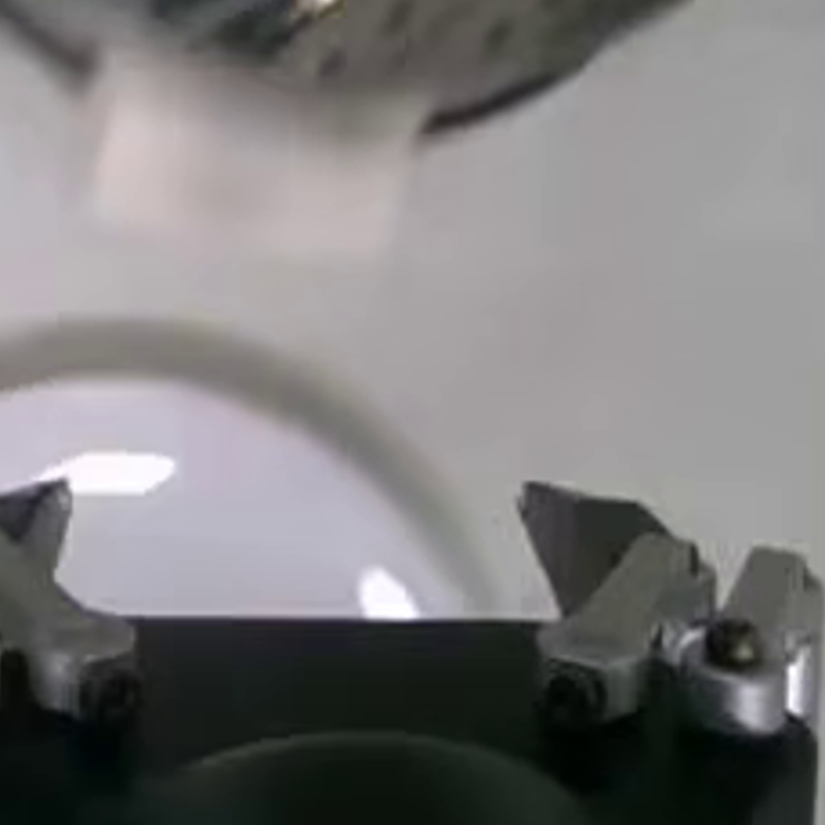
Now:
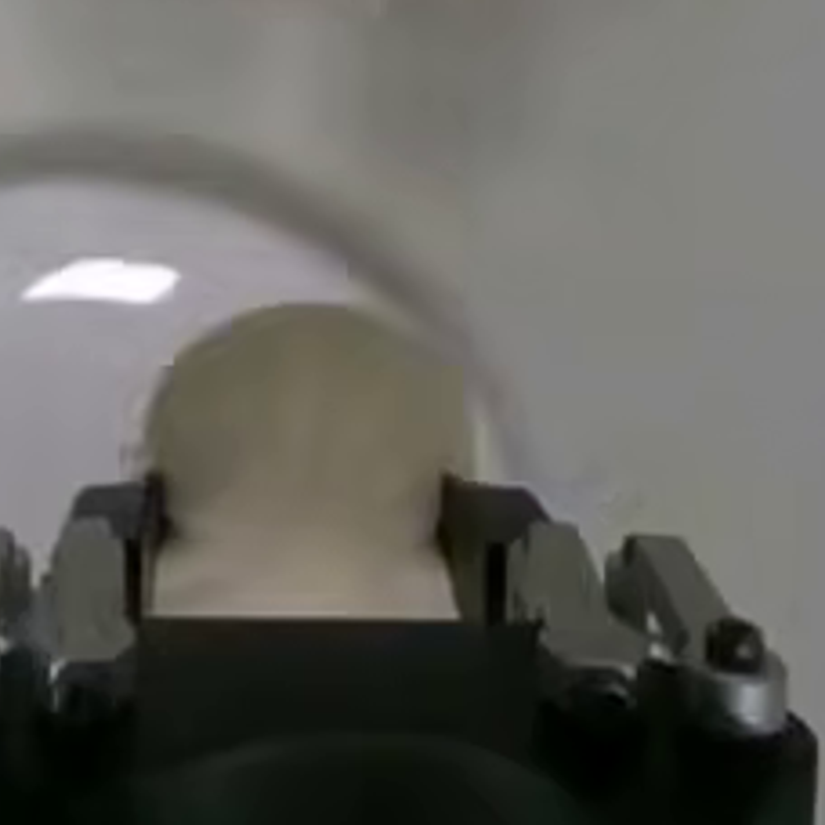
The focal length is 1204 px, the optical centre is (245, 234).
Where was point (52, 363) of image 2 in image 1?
[71, 539]
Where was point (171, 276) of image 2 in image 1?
[170, 466]
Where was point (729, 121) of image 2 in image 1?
[655, 281]
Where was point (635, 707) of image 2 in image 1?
on the gripper
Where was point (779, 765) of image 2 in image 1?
on the gripper
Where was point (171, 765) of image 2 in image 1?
on the gripper
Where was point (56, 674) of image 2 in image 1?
on the gripper
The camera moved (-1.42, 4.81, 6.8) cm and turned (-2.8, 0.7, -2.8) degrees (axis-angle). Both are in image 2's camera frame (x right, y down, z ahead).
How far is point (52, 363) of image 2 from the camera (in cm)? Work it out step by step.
Match in image 1: (71, 539)
Lens distortion: small
Corrected for the turn = (71, 539) rotated by (2.8, -0.7, 2.8) degrees = (45, 469)
Shift in y = 469 − 363 = 106 px
Pixels from centre = 469 − 234 = 235 px
Depth = (focal length × move down − pixels from centre × move ahead) / shift = (1204 × 4.81 − 235 × 6.8) / 106 = (5791.24 − 1598) / 106 = 4193.24 / 106 = 39.6 cm
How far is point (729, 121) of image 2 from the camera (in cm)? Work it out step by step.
Match in image 1: (655, 281)
Lens distortion: small
Corrected for the turn = (655, 281) rotated by (2.8, -0.7, 2.8) degrees = (637, 242)
Shift in y = 242 − 121 = 121 px
Pixels from centre = 242 − 234 = 8 px
Depth = (focal length × move down − pixels from centre × move ahead) / shift = (1204 × 4.81 − 8 × 6.8) / 121 = (5791.24 − 54.4) / 121 = 5736.84 / 121 = 47.4 cm
